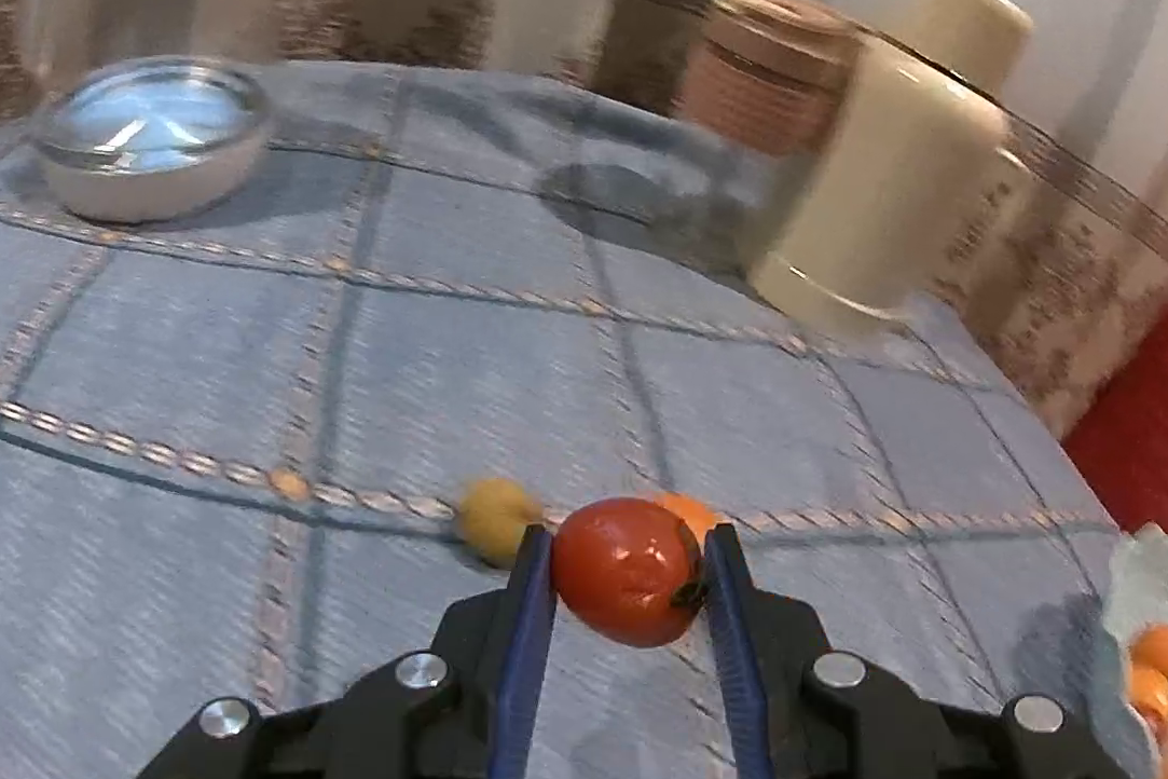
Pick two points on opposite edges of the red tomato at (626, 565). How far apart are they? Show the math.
Physical size ≈ 2.8 cm
Endpoints: (626, 497), (626, 645)
Size in pixels = 645 − 497 = 148 px
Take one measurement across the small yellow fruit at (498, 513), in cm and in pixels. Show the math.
Physical size ≈ 2.6 cm
Endpoints: (471, 551), (520, 484)
Size in pixels = √((520 − 471)² + (551 − 484)²) = 83 px
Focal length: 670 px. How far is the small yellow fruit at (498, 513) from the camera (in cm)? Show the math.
Distance from the camera = focal length × physical size / size in pixels = 670 × 2.6 / 83 = 21.0 cm
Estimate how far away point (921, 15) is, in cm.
32.1
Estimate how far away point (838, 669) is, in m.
0.08
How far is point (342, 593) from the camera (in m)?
0.18
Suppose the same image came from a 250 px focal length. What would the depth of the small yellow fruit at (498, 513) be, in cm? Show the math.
Distance from the camera = focal length × physical size / size in pixels = 250 × 2.6 / 83 = 7.8 cm
